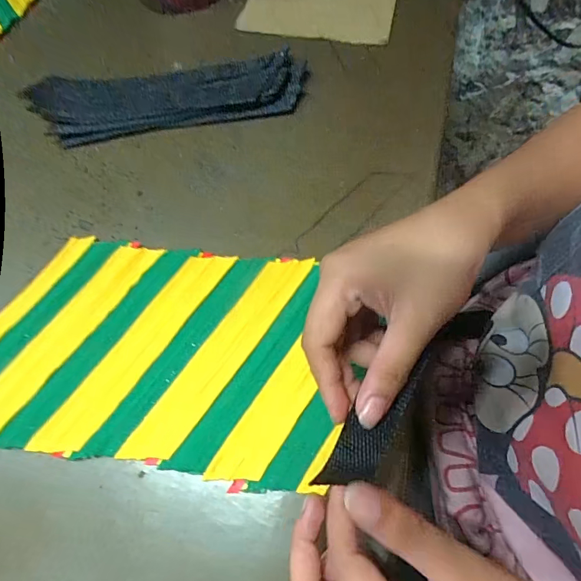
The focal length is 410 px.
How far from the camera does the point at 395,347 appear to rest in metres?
0.204

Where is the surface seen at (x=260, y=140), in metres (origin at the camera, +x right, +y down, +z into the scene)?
(-0.027, -0.133, 0.366)

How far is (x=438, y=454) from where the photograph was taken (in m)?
0.353

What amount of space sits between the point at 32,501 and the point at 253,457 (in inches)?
5.63

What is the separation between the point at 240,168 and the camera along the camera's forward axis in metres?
0.359

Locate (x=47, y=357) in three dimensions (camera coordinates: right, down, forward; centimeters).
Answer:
(-17.1, 4.7, 29.1)

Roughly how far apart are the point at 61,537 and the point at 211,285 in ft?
0.604

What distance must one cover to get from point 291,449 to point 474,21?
57.0cm

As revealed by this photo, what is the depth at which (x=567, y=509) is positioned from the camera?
20.6 cm

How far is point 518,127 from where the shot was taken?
62.2 centimetres

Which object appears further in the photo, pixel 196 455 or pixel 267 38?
pixel 267 38

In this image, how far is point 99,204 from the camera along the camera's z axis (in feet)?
1.137

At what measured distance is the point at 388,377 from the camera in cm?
20.5

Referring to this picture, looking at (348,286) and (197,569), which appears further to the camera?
(197,569)

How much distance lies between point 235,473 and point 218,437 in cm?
2.6

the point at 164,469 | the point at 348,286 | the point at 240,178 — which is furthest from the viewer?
the point at 240,178

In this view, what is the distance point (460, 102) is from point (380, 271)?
0.536 meters

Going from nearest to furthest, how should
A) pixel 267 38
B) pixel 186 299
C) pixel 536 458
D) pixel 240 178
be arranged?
pixel 536 458
pixel 186 299
pixel 240 178
pixel 267 38

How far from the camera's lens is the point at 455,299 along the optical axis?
0.197 m

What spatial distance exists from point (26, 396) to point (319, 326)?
0.710ft

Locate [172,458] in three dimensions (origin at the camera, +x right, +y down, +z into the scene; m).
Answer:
(-0.074, 0.106, 0.258)

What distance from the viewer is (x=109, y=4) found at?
0.482 m
